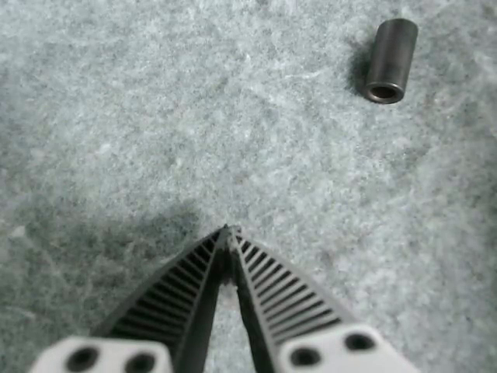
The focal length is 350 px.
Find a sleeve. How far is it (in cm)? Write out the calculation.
Pixel: (388, 61)
Endpoints: (381, 103), (400, 18)
Span in pixels = √((400 − 381)² + (103 − 18)²) = 87 px
Physical span ≈ 3.8 cm
Distance = focal length × physical span / span in pixels = 350 × 3.8 / 87 = 15.3 cm
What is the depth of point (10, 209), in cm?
15.3
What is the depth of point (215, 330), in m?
0.14
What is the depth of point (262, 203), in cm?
15.2
